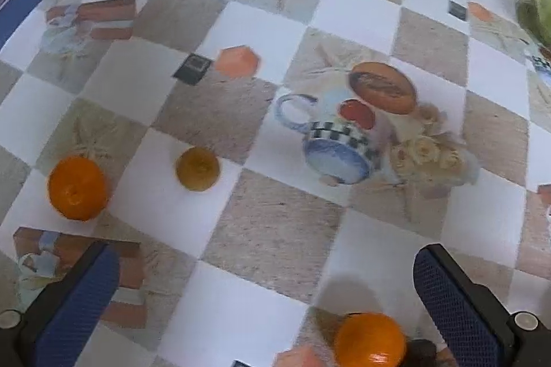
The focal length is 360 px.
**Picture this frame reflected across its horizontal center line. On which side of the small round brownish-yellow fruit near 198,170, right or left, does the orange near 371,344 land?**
Right.

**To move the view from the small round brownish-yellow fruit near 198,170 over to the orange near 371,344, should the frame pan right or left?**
Right.

